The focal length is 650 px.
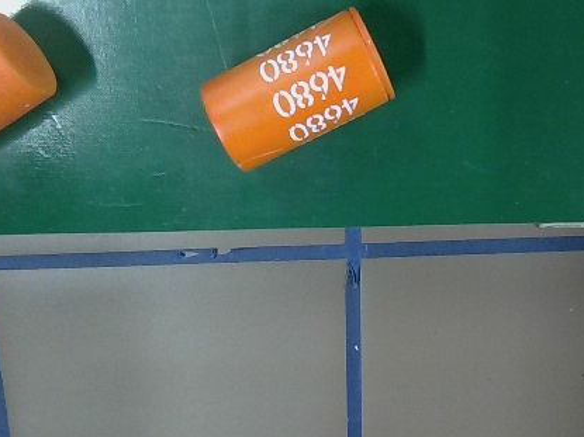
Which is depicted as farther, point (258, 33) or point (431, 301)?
point (431, 301)

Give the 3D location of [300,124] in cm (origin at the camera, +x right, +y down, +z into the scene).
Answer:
(0.4, -4.3, 29.6)

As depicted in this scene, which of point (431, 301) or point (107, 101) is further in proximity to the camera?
point (431, 301)

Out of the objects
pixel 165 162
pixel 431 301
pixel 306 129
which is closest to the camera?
pixel 306 129

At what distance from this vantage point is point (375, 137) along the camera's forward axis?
335 mm

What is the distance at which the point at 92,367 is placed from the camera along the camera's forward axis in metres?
0.446

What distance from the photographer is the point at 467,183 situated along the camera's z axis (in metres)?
0.338

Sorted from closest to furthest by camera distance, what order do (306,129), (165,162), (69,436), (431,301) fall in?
1. (306,129)
2. (165,162)
3. (431,301)
4. (69,436)

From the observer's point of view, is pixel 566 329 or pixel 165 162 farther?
pixel 566 329

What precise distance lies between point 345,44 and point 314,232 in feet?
0.514

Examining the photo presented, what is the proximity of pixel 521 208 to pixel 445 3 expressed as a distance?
4.42 inches

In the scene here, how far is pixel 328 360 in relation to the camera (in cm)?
43.7

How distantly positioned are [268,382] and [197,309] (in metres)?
0.070

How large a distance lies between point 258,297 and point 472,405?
16.5cm

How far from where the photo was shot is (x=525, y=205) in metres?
0.339

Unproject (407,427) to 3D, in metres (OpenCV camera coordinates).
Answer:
(0.080, 0.145, 0.448)

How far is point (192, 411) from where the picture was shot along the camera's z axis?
0.451 metres

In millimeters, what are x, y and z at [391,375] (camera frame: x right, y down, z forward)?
(67, 107, 439)

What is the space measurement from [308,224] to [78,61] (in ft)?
0.467

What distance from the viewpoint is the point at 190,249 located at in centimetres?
42.1

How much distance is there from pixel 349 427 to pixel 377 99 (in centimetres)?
25.3

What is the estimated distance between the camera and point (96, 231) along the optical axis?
354 mm

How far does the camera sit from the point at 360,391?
44.2 centimetres
